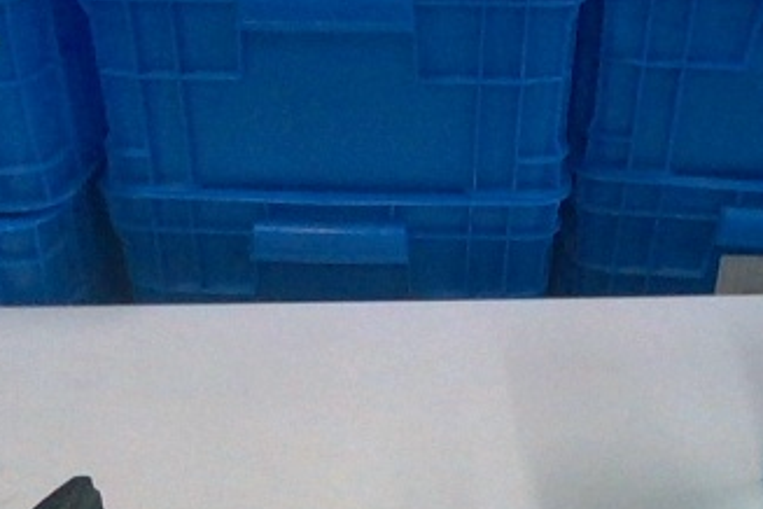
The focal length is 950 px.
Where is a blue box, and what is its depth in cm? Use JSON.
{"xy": [745, 61], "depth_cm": 61.0}
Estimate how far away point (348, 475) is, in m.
0.47
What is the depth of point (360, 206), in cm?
62.4
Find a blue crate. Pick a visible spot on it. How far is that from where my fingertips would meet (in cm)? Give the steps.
Where the fingertips would meet: pixel (497, 492), depth: about 10.0 cm
Blue crate: pixel (390, 66), depth: about 57.7 cm
Ahead = object depth - fingertip depth = 57.7 - 10.0 = 47.7 cm
Right of the fingertips: about -2.3 cm
Down from the fingertips: about -15.2 cm
Straight-line distance = sqrt(ahead^2 + right^2 + down^2) = sqrt(47.7^2 + (-2.3)^2 + (-15.2)^2) = 50.1 cm
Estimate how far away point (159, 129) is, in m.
0.60
